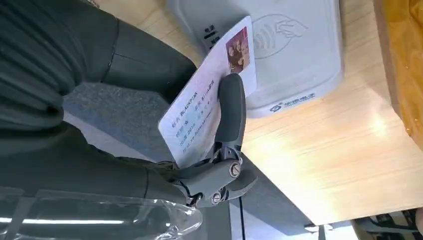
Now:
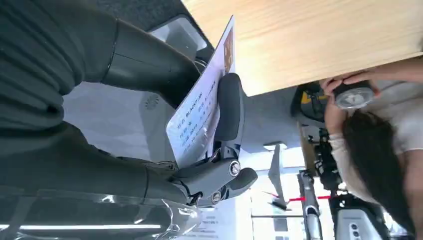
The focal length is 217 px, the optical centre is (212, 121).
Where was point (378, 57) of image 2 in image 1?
out of view
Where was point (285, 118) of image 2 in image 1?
hidden
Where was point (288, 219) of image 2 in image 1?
out of view
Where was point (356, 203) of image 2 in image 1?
out of view
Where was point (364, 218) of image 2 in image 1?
out of view
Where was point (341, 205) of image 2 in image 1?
out of view
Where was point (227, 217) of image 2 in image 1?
out of view
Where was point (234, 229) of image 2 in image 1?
out of view
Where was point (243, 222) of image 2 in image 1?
out of view
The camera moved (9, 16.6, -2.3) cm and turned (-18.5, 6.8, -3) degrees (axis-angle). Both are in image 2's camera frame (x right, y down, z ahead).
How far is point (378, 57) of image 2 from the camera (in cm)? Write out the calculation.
In image 1: out of view, so can't triangulate
Estimated depth ≈ 47.1 cm
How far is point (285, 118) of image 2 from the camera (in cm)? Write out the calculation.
In image 1: hidden, so can't triangulate
Estimated depth ≈ 262.4 cm
